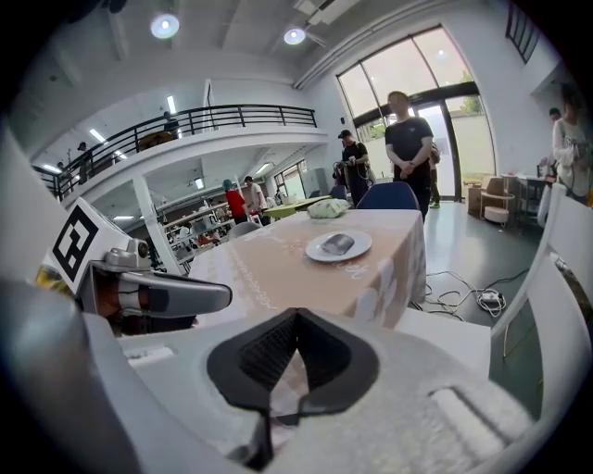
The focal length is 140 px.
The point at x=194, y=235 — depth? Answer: ~257.8 cm
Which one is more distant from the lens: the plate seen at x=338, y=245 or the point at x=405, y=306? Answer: The point at x=405, y=306
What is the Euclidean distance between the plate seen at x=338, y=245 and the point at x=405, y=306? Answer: ~34.8 cm
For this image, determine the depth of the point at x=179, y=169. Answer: ~277.1 cm
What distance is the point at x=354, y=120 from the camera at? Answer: ~330.9 cm
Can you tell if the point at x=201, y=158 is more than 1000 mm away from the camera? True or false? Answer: True
